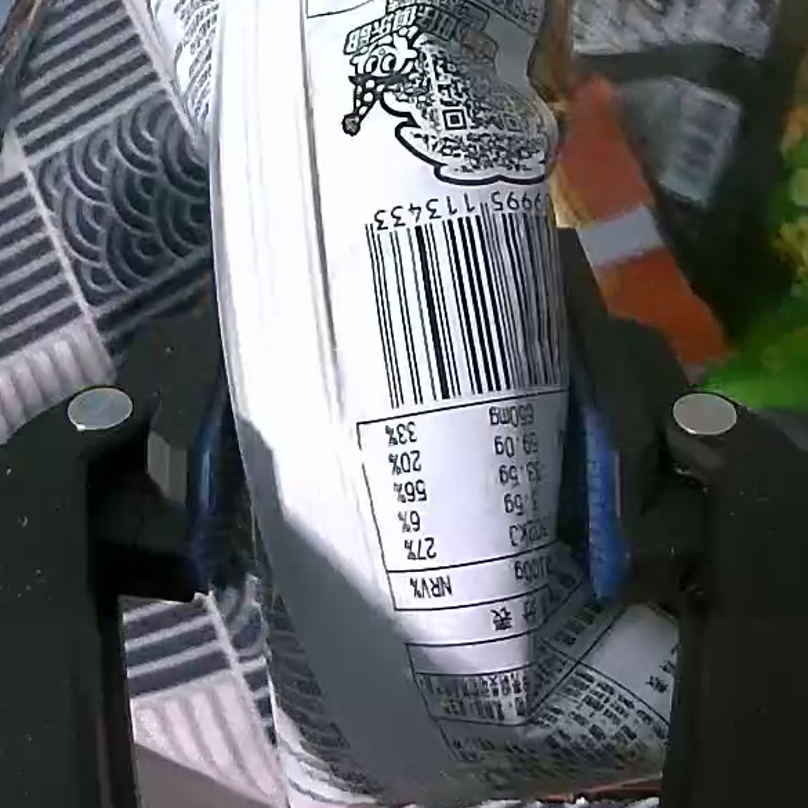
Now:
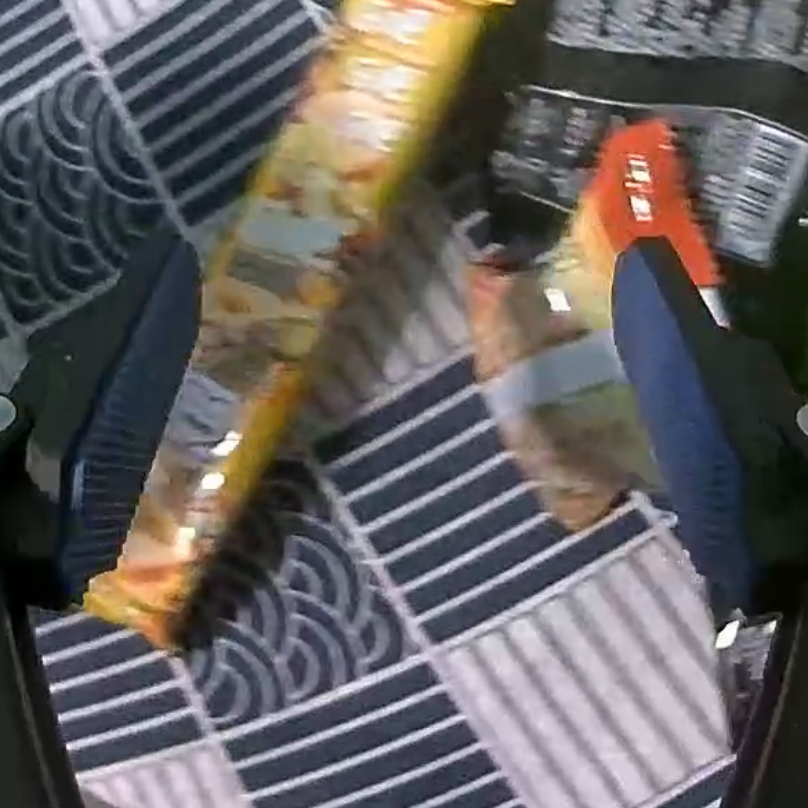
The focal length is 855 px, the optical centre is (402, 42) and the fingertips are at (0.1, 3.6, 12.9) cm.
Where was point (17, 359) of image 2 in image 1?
[93, 339]
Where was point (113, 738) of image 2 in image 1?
[140, 673]
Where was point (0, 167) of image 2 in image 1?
[82, 175]
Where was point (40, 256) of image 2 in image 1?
[113, 248]
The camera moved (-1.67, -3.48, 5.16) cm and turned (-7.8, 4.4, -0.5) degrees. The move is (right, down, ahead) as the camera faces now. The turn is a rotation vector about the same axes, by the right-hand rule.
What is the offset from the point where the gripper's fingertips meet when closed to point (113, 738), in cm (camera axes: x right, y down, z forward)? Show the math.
Same point in image 1: (140, 673)
Lens distortion: too large to triangulate
Estimated depth: about 18.6 cm
Right of the camera: about -8.9 cm
Down from the camera: about 21.4 cm
Offset = (right, down, depth) - fingertips = (-8.9, 21.4, 18.6) - (0.1, 3.6, 12.9) = (-9.0, 17.8, 5.7) cm
If I closed now, would that point be between the fingertips? no
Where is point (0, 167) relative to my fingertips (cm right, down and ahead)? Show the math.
Same point in image 1: (82, 175)
Lens distortion: large, but it mostly cancels out here
Corrected for the turn = (82, 175) rotated by (7.8, -4.4, 0.5) degrees = (8, 57)
Parallax in y = 57 - 167 = -110 px
Pixels from centre = 57 - 42 = 15 px
Depth = (focal length * move down - pixels from centre * move ahead) / parallax = (855 * (-3.48) - 15 * 5.16) / (-110) = (-2975.4 - 77.4) / (-110) = -3052.8 / (-110) = 27.8 cm
Right of the camera: about -14.3 cm
Down from the camera: about 4.5 cm
Offset = (right, down, depth) - fingertips = (-14.3, 4.5, 27.8) - (0.1, 3.6, 12.9) = (-14.4, 0.9, 14.9) cm
If I closed now, would that point be between the fingertips? no
